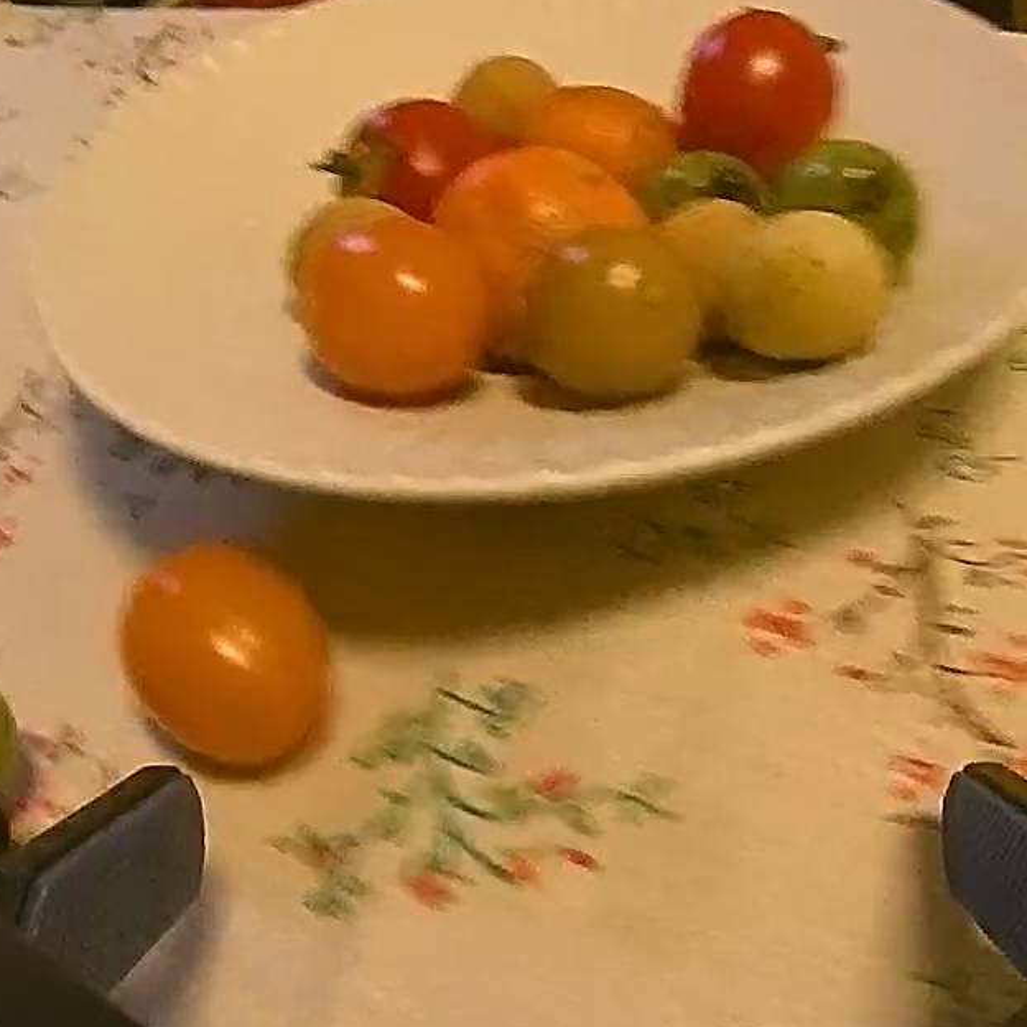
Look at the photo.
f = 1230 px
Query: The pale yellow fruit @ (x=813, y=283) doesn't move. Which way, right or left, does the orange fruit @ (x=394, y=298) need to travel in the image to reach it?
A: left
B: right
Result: B
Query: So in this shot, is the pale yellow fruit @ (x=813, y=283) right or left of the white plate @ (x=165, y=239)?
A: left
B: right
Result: B
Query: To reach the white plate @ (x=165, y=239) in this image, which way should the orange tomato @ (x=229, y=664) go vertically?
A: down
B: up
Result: B
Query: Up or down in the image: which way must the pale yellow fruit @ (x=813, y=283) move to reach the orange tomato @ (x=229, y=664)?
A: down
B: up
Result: A
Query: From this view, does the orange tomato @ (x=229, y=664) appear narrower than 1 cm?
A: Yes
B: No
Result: B
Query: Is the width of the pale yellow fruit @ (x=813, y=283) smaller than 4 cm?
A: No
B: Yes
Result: B
